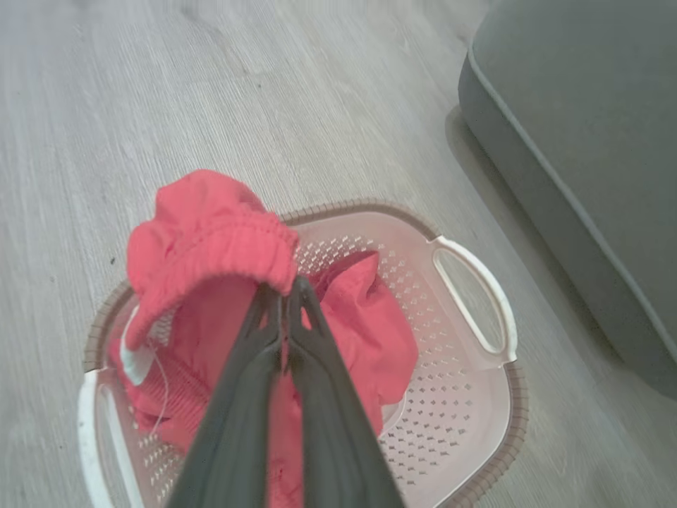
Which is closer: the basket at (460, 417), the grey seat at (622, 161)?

the basket

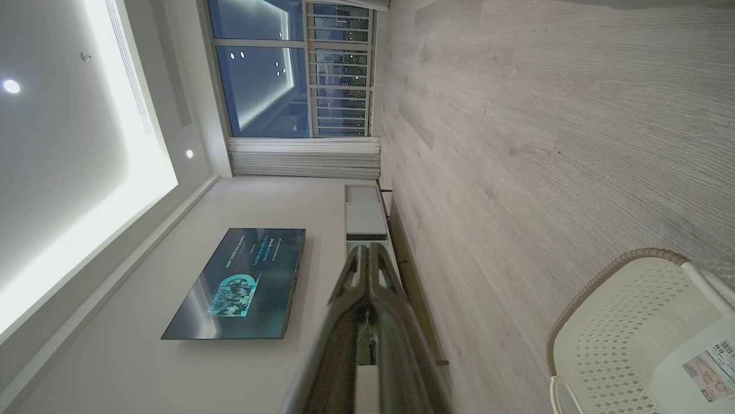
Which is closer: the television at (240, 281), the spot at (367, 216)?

the television at (240, 281)

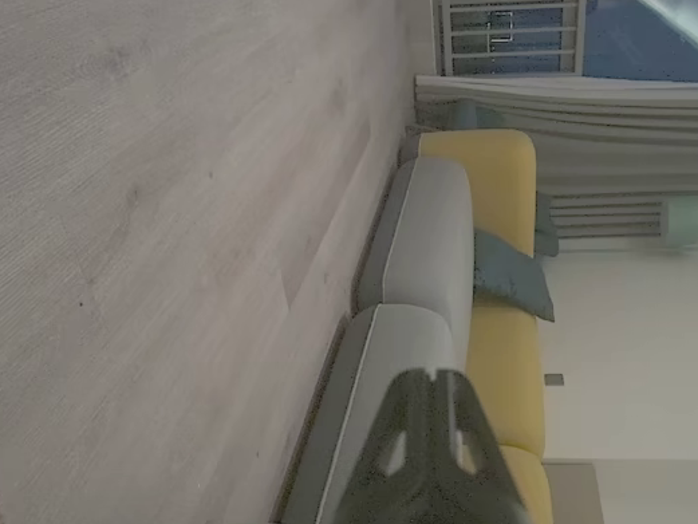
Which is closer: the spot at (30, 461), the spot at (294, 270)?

the spot at (30, 461)

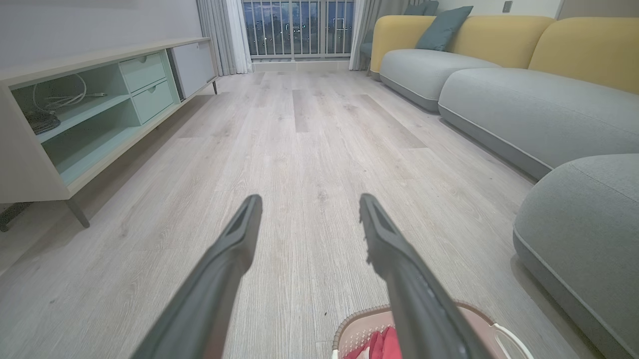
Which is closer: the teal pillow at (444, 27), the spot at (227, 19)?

the teal pillow at (444, 27)

